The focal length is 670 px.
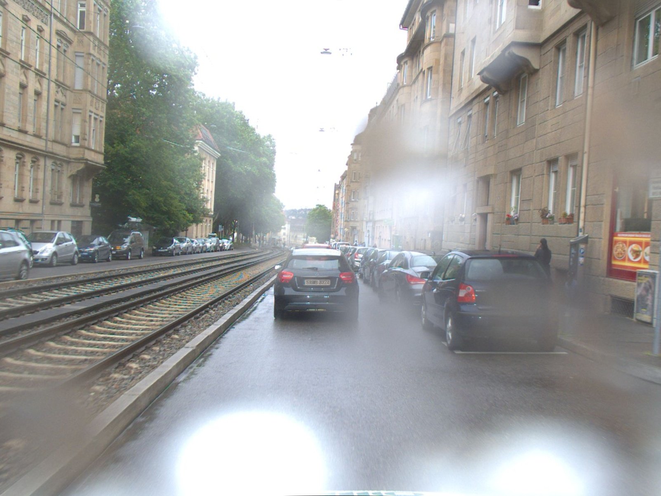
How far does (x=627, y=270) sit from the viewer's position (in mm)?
14912

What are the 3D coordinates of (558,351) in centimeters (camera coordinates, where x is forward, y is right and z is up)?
(994, 340, -147)

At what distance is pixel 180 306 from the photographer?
15976 mm

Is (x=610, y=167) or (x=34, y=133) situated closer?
(x=610, y=167)

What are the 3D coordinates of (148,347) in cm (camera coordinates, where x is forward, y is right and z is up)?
(947, -258, -135)

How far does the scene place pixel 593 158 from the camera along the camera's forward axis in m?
16.5

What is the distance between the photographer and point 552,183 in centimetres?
1995

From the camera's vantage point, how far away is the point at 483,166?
27.5 m

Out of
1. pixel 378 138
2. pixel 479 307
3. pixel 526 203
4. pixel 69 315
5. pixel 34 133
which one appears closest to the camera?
pixel 479 307

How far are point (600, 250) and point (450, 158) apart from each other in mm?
19208

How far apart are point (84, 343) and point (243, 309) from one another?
4.56 meters

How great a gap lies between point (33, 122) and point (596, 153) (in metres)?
32.0

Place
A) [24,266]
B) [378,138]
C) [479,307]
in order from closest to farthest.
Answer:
1. [479,307]
2. [24,266]
3. [378,138]

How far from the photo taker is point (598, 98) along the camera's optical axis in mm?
16419

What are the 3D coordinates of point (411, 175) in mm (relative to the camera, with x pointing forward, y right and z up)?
(49343, 5985, 5081)

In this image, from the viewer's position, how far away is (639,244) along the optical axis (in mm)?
14311

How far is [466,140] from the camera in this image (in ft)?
103

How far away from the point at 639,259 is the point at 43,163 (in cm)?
3476

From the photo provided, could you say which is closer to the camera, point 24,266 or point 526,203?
point 24,266

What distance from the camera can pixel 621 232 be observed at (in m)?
15.3

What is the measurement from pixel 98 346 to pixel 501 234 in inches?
684

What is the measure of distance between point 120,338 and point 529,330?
6288 mm

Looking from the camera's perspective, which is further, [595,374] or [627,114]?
[627,114]
